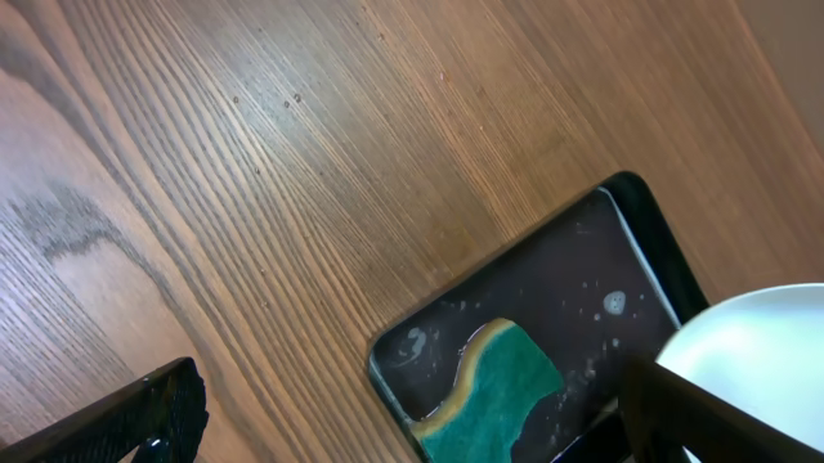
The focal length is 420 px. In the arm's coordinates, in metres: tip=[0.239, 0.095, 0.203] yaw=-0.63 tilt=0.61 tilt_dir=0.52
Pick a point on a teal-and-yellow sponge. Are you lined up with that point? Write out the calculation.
Teal-and-yellow sponge: pixel (496, 385)
Going straight down, the gripper lands at: (329, 306)
Error right in the picture ≈ 0.121 m
Error up in the picture ≈ -0.058 m
Picture right, in the arm's axes = (cos(yaw), sin(yaw)) = (cos(-0.63), sin(-0.63)) = (0.808, -0.589)
Picture up, in the arm's axes = (-sin(yaw), cos(yaw)) = (0.589, 0.808)
Move = error right * picture right + error up * picture up = 0.121 * (0.808, -0.589) + (-0.058) * (0.589, 0.808) = (0.064, -0.118) m
Goal = tip + move = (0.239, 0.095) + (0.064, -0.118) = (0.303, -0.023) m
Length of the move = sqrt(0.064^2 + (-0.118)^2) = 0.134 m
Lined up (within 0.02 m)? 0.134 >= 0.02, so no
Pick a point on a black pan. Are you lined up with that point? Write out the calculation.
Black pan: pixel (567, 257)
Going straight down, the gripper lands at: (329, 306)
Error right in the picture ≈ 0.199 m
Error up in the picture ≈ 0.038 m
Picture right, in the arm's axes = (cos(yaw), sin(yaw)) = (cos(-0.63), sin(-0.63)) = (0.808, -0.589)
Picture up, in the arm's axes = (-sin(yaw), cos(yaw)) = (0.589, 0.808)
Move = error right * picture right + error up * picture up = 0.199 * (0.808, -0.589) + 0.038 * (0.589, 0.808) = (0.183, -0.087) m
Goal = tip + move = (0.239, 0.095) + (0.183, -0.087) = (0.422, 0.008) m
Length of the move = sqrt(0.183^2 + (-0.087)^2) = 0.203 m
Lined up (within 0.02 m)? 0.203 >= 0.02, so no
